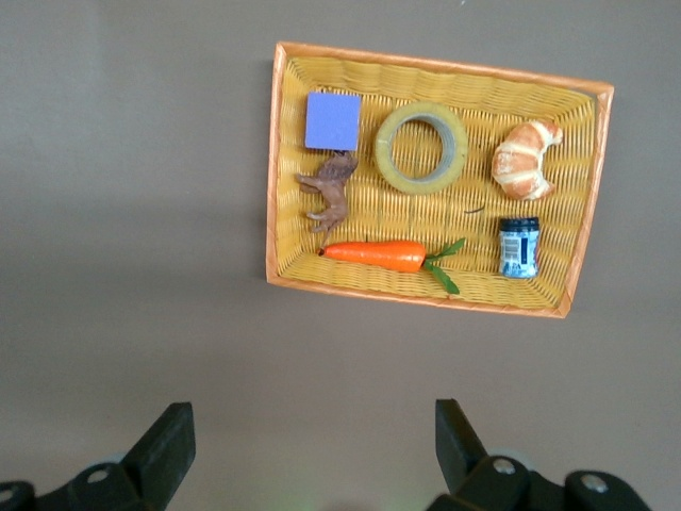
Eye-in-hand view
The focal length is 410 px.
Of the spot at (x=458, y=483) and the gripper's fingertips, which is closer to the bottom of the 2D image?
the spot at (x=458, y=483)
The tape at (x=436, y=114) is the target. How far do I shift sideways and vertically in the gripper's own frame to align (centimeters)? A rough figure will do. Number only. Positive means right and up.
[+12, +19]
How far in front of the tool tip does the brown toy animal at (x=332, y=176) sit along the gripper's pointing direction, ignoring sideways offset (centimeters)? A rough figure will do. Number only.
36
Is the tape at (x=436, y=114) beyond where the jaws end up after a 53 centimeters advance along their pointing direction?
no
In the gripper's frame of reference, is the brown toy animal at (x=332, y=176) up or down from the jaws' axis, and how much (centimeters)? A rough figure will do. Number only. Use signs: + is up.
+12
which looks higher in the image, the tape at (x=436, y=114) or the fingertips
the tape at (x=436, y=114)
